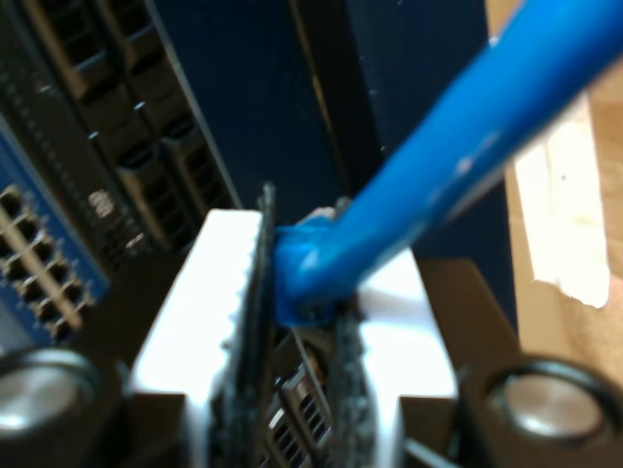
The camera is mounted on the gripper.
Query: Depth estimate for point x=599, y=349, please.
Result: Relative to the camera, point x=599, y=349 sits at a depth of 37cm.
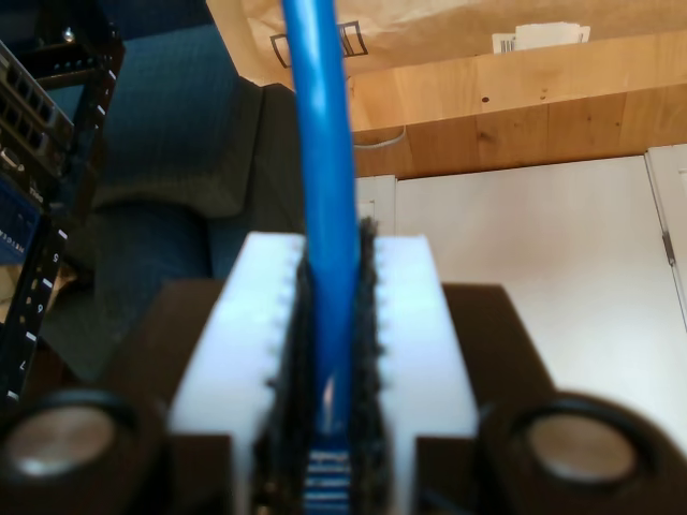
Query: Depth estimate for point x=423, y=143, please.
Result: Relative to the camera, point x=423, y=143 sits at a depth of 228cm.
